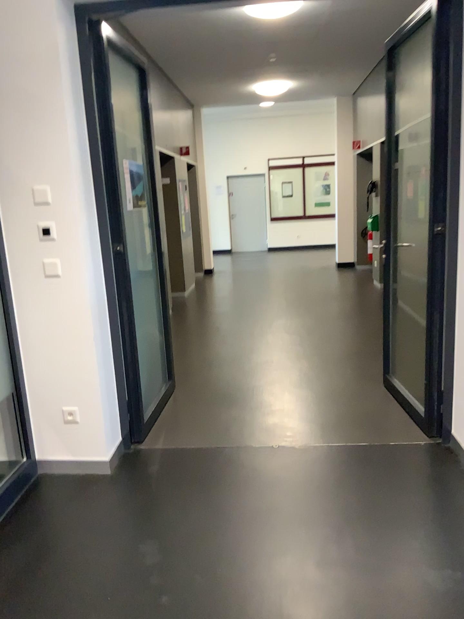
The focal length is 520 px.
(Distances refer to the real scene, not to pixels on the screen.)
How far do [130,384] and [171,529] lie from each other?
0.99m

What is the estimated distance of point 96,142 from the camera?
8.98 feet

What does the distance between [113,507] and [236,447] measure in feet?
2.71

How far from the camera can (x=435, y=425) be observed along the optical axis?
9.76ft

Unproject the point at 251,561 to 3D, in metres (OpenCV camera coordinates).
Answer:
(0.07, 1.02, 2.08)

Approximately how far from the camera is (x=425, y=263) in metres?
3.06

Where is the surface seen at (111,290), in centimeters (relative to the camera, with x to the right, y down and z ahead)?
(-68, -10, 288)

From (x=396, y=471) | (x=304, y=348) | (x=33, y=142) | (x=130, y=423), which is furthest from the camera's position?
(x=304, y=348)

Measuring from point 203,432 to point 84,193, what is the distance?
1.62m

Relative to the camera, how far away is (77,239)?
2.59m

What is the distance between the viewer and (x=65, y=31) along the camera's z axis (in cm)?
246

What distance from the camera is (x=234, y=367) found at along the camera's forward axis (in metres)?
4.46

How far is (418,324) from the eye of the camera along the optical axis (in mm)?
3418

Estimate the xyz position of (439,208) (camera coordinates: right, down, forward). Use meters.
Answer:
(1.09, -0.53, 2.73)

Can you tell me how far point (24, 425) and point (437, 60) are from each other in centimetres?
292

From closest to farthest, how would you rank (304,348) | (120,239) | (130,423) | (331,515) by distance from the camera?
(331,515), (120,239), (130,423), (304,348)

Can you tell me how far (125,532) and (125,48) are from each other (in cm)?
269

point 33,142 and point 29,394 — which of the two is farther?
point 29,394

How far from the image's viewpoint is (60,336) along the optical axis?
2.71 m

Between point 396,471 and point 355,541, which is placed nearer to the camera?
point 355,541

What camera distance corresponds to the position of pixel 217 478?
2.71 metres

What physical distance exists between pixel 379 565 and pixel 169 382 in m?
2.34

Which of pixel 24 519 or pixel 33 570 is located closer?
pixel 33 570
